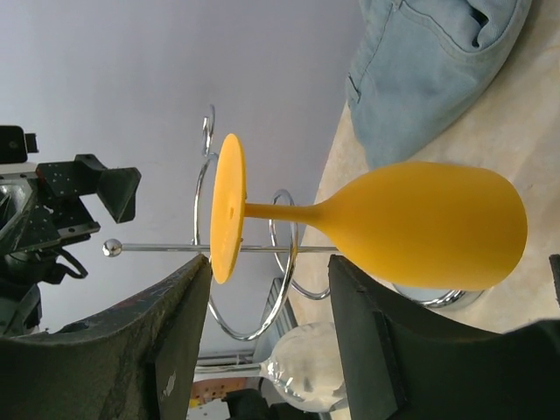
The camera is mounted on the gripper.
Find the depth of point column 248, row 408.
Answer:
0.562 m
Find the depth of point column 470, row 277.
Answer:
0.196 m
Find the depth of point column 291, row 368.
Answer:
0.267 m
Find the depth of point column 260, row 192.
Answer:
0.683 m
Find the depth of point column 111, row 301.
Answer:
0.745 m
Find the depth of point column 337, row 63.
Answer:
0.576 m
